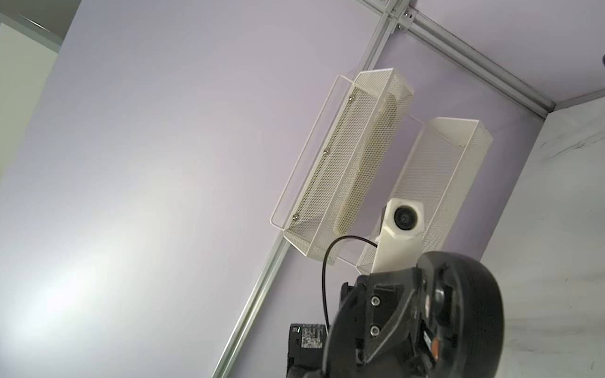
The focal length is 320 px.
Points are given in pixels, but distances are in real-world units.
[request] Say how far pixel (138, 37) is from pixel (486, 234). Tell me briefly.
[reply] Roughly 82.8 cm in a straight line.
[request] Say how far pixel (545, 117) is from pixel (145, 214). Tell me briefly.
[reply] Roughly 87.8 cm in a straight line.
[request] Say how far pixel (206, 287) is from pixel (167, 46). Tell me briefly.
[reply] Roughly 45.9 cm in a straight line.
